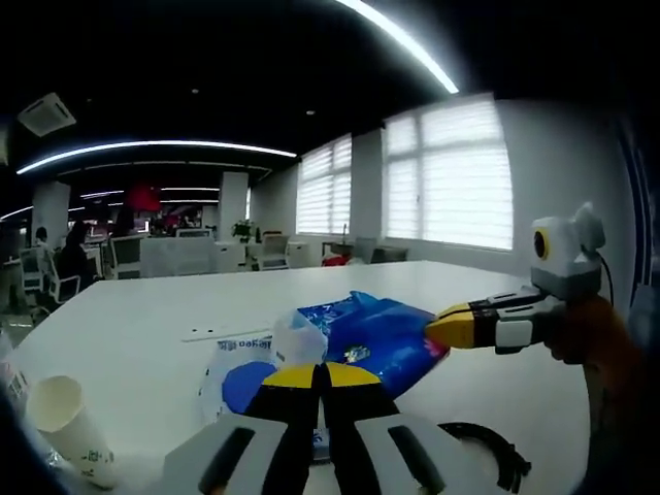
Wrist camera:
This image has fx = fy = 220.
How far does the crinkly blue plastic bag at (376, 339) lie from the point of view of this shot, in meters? approx. 0.16 meters
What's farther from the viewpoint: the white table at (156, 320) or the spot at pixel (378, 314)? the white table at (156, 320)
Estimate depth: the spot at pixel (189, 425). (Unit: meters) approx. 0.14 meters
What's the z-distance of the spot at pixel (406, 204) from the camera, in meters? approx. 2.56 meters
